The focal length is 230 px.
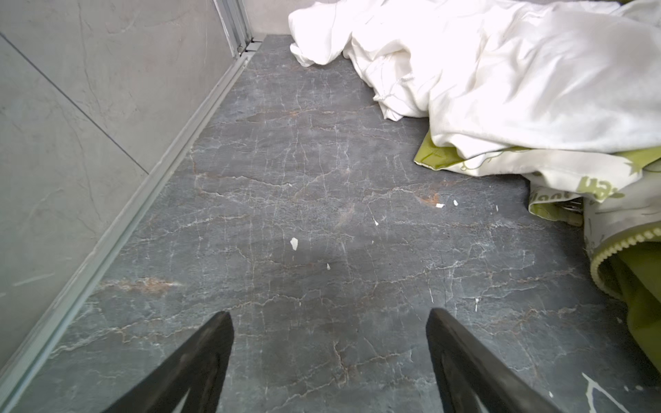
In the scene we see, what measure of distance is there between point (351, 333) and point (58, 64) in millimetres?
330

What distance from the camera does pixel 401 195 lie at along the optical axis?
212 millimetres

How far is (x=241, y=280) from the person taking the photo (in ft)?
0.595

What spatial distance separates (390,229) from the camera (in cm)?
19.6

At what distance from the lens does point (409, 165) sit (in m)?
0.230

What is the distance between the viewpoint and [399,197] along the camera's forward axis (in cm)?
21.1

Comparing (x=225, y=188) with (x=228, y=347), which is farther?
(x=225, y=188)

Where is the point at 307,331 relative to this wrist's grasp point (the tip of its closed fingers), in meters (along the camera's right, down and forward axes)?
(-0.015, 0.036, 0.066)

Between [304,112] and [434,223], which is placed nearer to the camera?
[434,223]

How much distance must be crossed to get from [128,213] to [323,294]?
262 mm

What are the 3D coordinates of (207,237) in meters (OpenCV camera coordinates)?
(-0.108, 0.033, 0.203)

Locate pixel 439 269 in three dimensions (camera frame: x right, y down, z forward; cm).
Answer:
(8.4, 5.2, 17.7)

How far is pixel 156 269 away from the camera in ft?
0.623

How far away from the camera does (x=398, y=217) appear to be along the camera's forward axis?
0.202 meters

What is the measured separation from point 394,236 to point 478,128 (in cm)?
10.1

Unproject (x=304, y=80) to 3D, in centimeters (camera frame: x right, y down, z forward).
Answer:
(-3.5, -15.0, 31.7)

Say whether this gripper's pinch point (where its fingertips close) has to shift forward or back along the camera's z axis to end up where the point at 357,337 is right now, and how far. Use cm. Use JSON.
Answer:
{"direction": "forward", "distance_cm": 6.3}

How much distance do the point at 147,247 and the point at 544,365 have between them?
0.991 ft

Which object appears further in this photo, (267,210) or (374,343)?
(267,210)

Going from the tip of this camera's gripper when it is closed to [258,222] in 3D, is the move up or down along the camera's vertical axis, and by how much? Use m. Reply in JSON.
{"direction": "up", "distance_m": 0.030}

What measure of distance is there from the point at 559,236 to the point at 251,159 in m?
0.282

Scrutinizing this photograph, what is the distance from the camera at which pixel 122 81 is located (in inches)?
10.21

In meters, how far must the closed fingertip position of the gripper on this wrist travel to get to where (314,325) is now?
0.076

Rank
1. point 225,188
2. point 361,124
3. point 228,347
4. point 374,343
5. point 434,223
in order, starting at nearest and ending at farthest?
point 228,347 → point 374,343 → point 434,223 → point 225,188 → point 361,124

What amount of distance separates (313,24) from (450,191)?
0.281 meters

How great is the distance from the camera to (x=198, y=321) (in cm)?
16.7

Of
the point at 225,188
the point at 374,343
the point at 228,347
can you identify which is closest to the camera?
the point at 228,347
